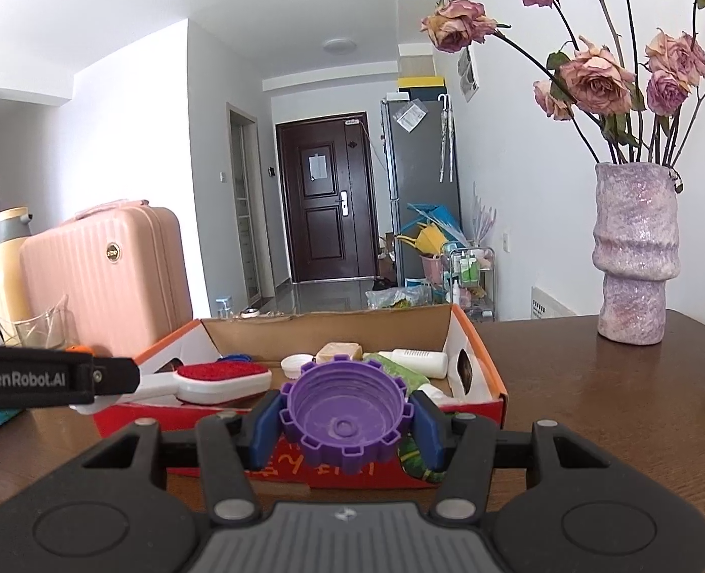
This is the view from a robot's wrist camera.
**For the purple ribbed cap located at (346, 418) and pixel (498, 146), which is farther from the camera?**
Pixel (498, 146)

**Does pixel (82, 298) fall at a range of less than 0.8 feet from the camera?**
No

**Could you check which is nearer to the camera, pixel (353, 7) or pixel (235, 282)?**
Pixel (353, 7)

**What's the distance from my viewpoint to pixel (87, 54)? Use feet.**
7.3 feet

**Compute the depth of pixel (332, 154) in camera coordinates. Use feet.**
14.9 feet

**Give me the range from the camera to pixel (149, 192). Use feet.**
8.6 feet

